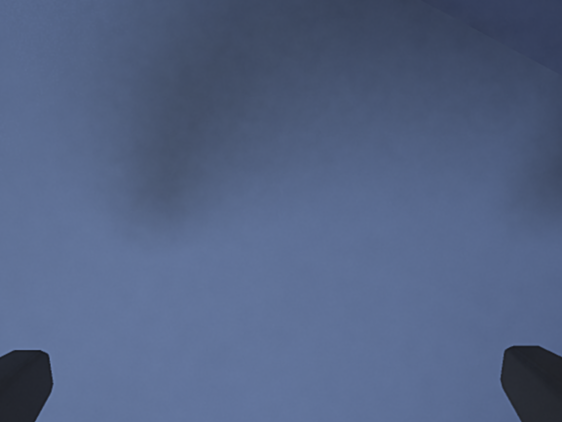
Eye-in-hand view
Tell me the distance between the bin at 281,201 and the spot at 235,284. Measure in meters. Digits only. Answer: 0.026
Tell me the distance between the spot at 289,406 and the spot at 344,73. Measure in meters. Digits only. Answer: 0.097
Tell me the distance between the spot at 279,351 and the spot at 449,252. Measure in meters. Digits only. Answer: 0.055
Tell me the distance between the spot at 388,2 and the spot at 43,90. Measure in meters. Digits only. Answer: 0.083
camera to the bin at 281,201 distance pls
Measure in meters. Digits only. Answer: 0.131
how far away is the spot at 279,351 from the camera in this shot
Measure in meters. Digits only. Answer: 0.145
Does the camera see the spot at 388,2 from a shorter distance than the spot at 235,284? Answer yes or no. Answer: Yes
What depth would a depth sensor at the camera report for the spot at 449,252? Measure in meters. Digits only. Answer: 0.138
